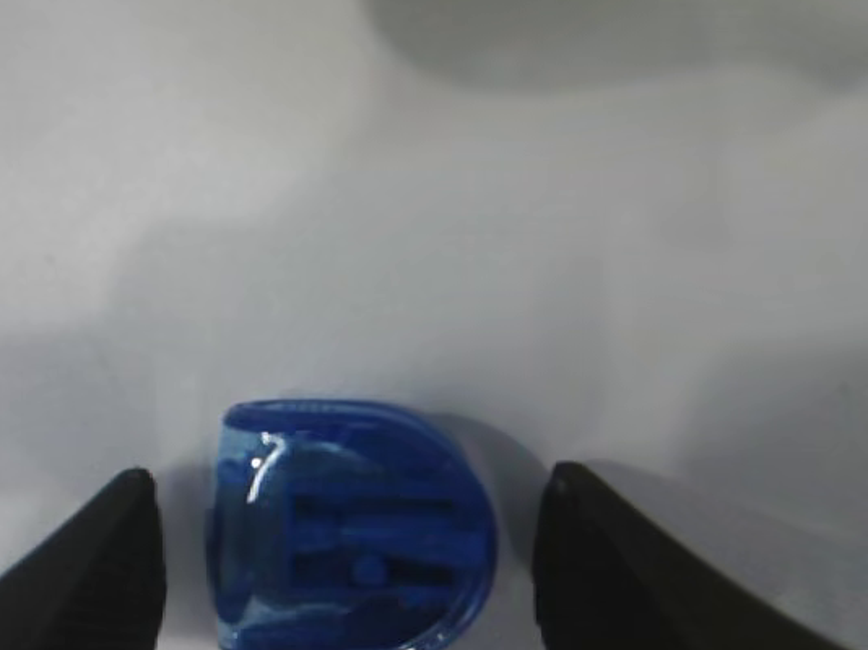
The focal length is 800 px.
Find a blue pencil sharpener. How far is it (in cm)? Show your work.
Location: (353, 556)
Edges: (207, 537), (496, 537)
Apparent size = 496 - 207 = 289 px
True size ≈ 4.1 cm
Distance from the camera = focal length × true size / apparent size = 800 × 4.1 / 289 = 11.3 cm
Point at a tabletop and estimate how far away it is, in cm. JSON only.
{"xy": [316, 205], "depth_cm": 12.7}
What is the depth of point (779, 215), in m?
0.13
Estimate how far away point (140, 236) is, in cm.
12.8
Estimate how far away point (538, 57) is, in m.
0.13
